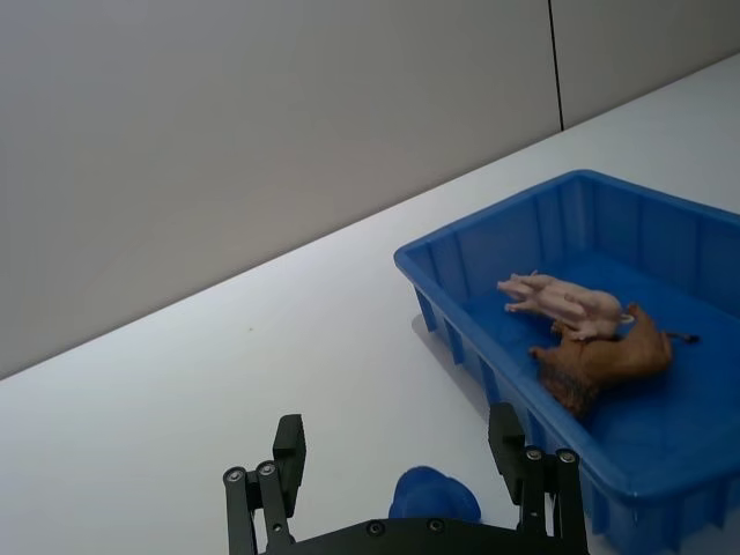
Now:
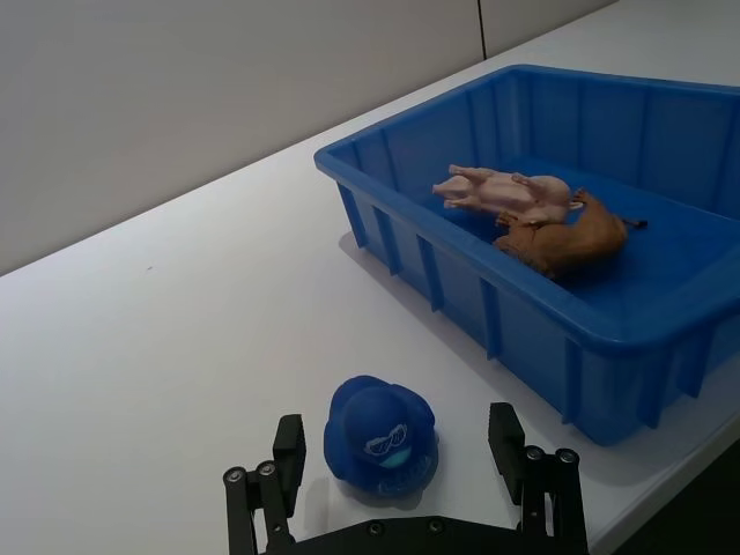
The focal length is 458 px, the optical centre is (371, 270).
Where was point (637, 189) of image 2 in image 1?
[694, 299]
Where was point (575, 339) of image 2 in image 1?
[592, 478]
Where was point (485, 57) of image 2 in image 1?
[562, 128]
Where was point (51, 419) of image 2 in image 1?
[176, 462]
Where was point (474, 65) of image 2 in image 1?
[551, 136]
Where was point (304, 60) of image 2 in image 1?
[390, 139]
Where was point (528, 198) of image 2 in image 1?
[581, 311]
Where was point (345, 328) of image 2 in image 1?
[412, 411]
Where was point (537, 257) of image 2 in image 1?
[581, 374]
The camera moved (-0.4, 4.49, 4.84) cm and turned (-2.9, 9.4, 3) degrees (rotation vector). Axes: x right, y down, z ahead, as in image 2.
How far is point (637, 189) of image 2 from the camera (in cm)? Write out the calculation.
Match in image 1: (694, 299)
Lens distortion: small
With the camera's turn undone = (694, 299) rotated by (2.9, -9.4, -3) degrees = (592, 261)
Shift in y = 261 - 189 = 72 px
Pixels from centre = 261 - 270 = -9 px
Depth = (focal length × move down - pixels from centre × move ahead) / shift = (458 × 4.49 - (-9) × 4.84) / 72 = (2056.42 - (-43.56)) / 72 = 2099.98 / 72 = 29.2 cm
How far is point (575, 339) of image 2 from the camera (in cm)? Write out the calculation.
Match in image 1: (592, 478)
Lens distortion: small
With the camera's turn undone = (592, 478) rotated by (2.9, -9.4, -3) degrees = (511, 430)
Shift in y = 430 - 339 = 91 px
Pixels from centre = 430 - 270 = 160 px
Depth = (focal length × move down - pixels from centre × move ahead) / shift = (458 × 4.49 - 160 × 4.84) / 91 = (2056.42 - 774.4) / 91 = 1282.02 / 91 = 14.1 cm
